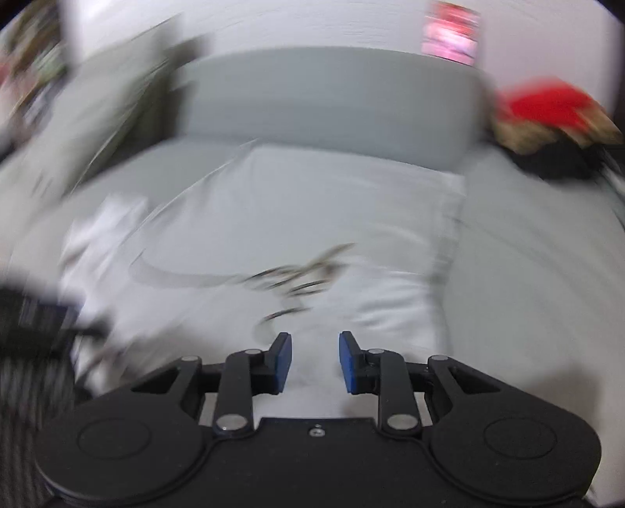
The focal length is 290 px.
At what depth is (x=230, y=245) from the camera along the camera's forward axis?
1.088ft

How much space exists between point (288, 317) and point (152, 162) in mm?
594

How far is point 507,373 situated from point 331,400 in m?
0.13

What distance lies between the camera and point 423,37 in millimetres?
491

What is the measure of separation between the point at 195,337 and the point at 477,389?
0.694ft

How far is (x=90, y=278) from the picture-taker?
265 millimetres

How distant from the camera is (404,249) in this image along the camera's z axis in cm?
34.1

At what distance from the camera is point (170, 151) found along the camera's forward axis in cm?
63.1

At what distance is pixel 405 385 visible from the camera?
73 millimetres

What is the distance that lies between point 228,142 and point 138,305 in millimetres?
537

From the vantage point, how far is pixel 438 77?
1.507ft

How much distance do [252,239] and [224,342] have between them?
0.15m

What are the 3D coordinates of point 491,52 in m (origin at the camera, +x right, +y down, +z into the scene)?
(0.399, -0.508, 0.437)

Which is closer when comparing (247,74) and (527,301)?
(527,301)

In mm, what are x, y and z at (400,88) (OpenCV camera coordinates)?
(170, -378, 498)

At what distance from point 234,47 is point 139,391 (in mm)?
999

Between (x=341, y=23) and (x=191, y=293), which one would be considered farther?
(x=341, y=23)

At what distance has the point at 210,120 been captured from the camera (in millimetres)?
704

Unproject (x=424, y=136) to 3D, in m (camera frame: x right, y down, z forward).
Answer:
(0.214, -0.273, 0.514)

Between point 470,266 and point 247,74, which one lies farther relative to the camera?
point 247,74

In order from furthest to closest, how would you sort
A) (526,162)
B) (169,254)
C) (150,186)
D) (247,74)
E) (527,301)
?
(247,74) → (150,186) → (526,162) → (169,254) → (527,301)

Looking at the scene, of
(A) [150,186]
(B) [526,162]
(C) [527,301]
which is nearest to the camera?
(C) [527,301]

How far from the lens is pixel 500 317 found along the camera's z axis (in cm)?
21.3
